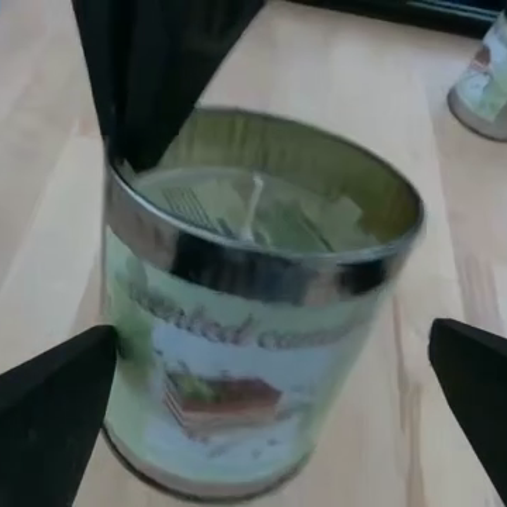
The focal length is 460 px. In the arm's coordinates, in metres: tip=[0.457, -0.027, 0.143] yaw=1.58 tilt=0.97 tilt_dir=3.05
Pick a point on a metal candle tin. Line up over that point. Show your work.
Metal candle tin: at (241, 314)
Where the gripper would land: (269, 338)
Gap right in the image ≈ -0.011 m
Gap up in the image ≈ -0.006 m (as if seen from straight overhead; perspective puts the point's pixel above the landing spot)
Image right, in the arm's axes = (cos(yaw), sin(yaw)) = (cos(1.58), sin(1.58)) = (-0.009, 1.000)
Image up, in the arm's axes = (-sin(yaw), cos(yaw)) = (-1.000, -0.009)
Move = gap right · image right + gap up · image up = -0.011 · (-0.009, 1.000) + (-0.006) · (-1.000, -0.009) = (0.006, -0.011) m
New position = tip + move = (0.457, -0.027) + (0.006, -0.011) = (0.463, -0.038) m
Length of the move = √(0.006² + (-0.011)²) = 0.013 m
Lined up already (within 0.02 m)? 0.013 < 0.02, so yes
